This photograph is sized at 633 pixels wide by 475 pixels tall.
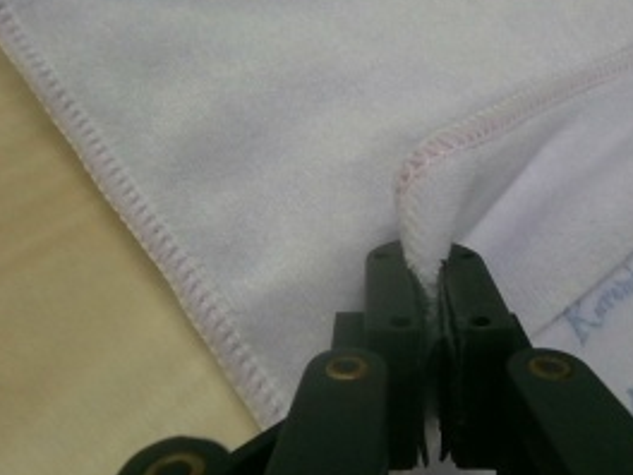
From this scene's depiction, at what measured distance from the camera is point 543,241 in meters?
0.123

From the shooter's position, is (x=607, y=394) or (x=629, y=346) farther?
(x=629, y=346)

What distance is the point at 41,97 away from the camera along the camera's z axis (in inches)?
4.37

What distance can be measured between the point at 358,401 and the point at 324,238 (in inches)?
2.00

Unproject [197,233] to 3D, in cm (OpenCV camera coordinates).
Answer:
(-2.2, -0.1, 10.1)

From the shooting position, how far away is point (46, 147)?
12.3cm

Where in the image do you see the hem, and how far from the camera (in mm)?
(413, 224), 105 mm

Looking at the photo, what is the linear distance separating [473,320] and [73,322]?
7.9 cm

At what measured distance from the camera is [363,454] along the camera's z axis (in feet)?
0.180

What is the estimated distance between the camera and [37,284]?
0.112 meters

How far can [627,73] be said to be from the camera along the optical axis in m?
0.165

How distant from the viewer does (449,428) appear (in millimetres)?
82

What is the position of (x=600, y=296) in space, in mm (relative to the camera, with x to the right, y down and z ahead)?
(70, 14, 121)

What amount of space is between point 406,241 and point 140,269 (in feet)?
0.182

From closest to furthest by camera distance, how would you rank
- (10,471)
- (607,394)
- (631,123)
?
(607,394), (10,471), (631,123)

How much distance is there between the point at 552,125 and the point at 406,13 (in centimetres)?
5.7

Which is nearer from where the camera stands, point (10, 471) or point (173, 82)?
point (10, 471)

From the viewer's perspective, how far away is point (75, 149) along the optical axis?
0.352 feet
